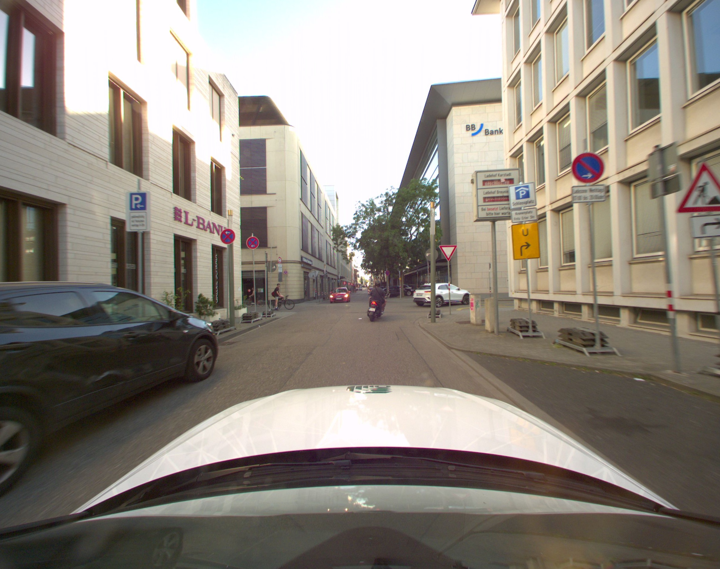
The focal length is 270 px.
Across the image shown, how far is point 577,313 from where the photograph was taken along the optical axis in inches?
356

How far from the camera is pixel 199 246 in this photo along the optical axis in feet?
37.5

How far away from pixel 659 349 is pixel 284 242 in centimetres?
2633

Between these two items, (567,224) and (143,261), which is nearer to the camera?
(143,261)

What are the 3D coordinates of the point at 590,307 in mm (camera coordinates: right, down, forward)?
(7035, 744, 8424)

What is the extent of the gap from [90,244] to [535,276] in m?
14.6

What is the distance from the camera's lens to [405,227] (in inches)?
1216

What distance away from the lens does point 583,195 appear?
5.09m

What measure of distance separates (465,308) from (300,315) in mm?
9449

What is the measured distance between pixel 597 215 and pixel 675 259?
2.83 metres

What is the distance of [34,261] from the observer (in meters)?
6.22

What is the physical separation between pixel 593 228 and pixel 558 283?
2.18 m

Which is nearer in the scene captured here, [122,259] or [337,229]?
[122,259]

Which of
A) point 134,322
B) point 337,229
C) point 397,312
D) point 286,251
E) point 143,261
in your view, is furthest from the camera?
point 337,229

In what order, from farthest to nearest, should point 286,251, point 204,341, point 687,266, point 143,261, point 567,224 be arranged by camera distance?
point 286,251
point 567,224
point 143,261
point 687,266
point 204,341

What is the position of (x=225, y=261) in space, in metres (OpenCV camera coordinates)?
(-7.10, -1.09, 13.67)

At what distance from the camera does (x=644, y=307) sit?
6.88 metres

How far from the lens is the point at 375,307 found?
35.9 ft

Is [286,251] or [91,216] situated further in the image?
[286,251]

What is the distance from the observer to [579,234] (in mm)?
8504

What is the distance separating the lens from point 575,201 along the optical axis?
511cm

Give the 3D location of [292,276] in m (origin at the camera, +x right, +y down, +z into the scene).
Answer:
(-7.27, -0.65, 27.09)

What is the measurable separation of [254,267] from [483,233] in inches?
978
